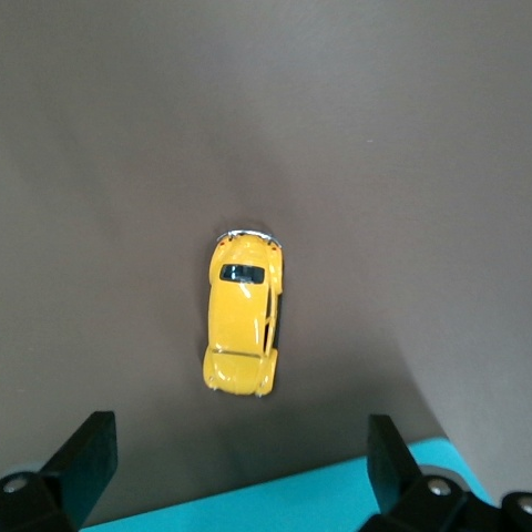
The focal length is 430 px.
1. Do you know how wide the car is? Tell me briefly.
Somewhere near 4.2 cm.
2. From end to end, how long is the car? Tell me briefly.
Approximately 10.3 cm.
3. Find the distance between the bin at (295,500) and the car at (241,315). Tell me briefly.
13.7 cm
